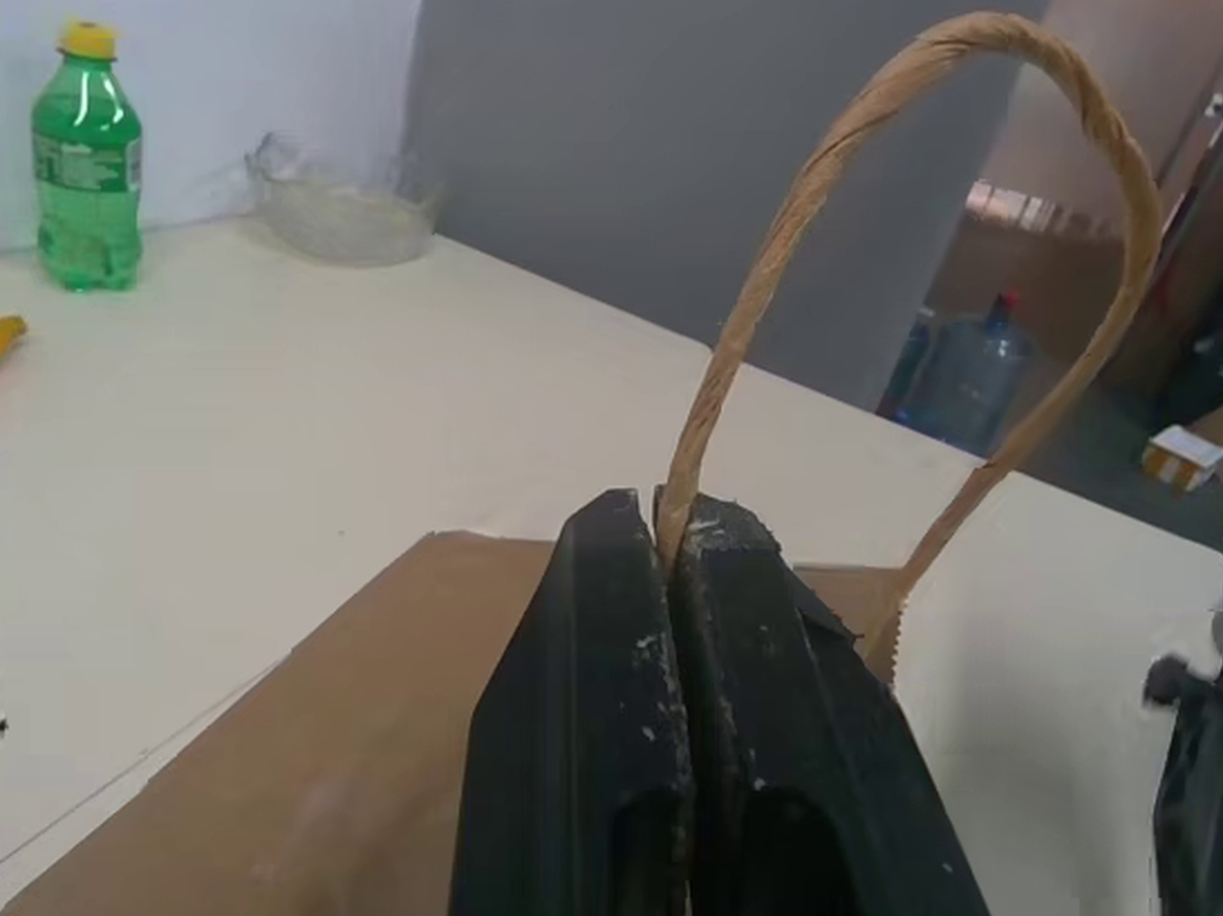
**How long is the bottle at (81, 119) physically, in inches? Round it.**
7 in

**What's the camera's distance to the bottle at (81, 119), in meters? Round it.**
0.53 m

